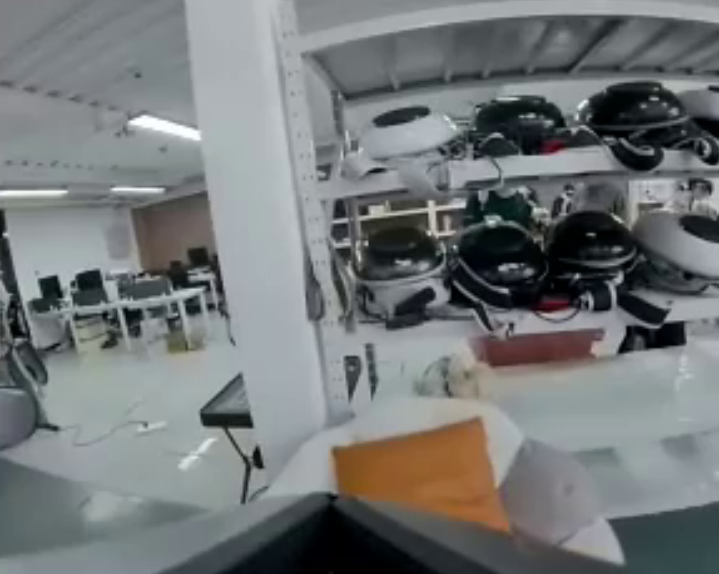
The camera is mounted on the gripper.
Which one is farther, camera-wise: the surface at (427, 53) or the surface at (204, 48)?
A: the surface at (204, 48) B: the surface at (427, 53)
B
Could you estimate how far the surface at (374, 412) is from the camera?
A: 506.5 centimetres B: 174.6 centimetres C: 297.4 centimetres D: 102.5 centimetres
D
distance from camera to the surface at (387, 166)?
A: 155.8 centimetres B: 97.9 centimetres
B
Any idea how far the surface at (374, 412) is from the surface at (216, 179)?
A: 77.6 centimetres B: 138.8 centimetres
A
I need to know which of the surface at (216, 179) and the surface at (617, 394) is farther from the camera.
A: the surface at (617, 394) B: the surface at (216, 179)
A
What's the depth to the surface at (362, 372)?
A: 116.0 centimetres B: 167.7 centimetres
B
